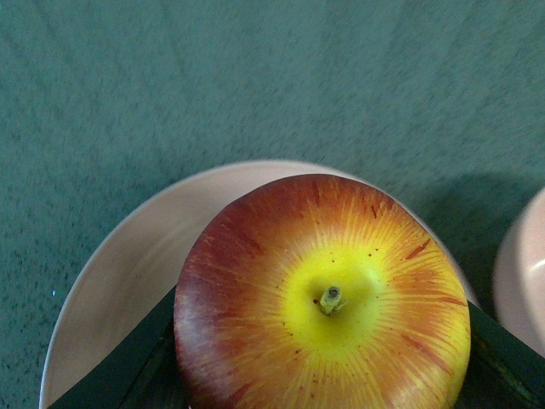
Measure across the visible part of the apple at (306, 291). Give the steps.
Real size ≈ 6.2 cm
Edge pixels: (176, 291), (463, 291)
Size in the image = 463 − 176 = 287 px
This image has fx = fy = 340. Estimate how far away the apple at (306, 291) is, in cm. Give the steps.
Distance from the camera = focal length × real size / size in the image = 340 × 6.2 / 287 = 7.3 cm
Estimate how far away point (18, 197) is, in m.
0.223
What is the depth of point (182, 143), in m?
0.245
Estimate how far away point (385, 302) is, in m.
0.070
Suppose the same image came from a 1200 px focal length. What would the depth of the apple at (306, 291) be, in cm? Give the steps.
Distance from the camera = focal length × real size / size in the image = 1200 × 6.2 / 287 = 25.9 cm
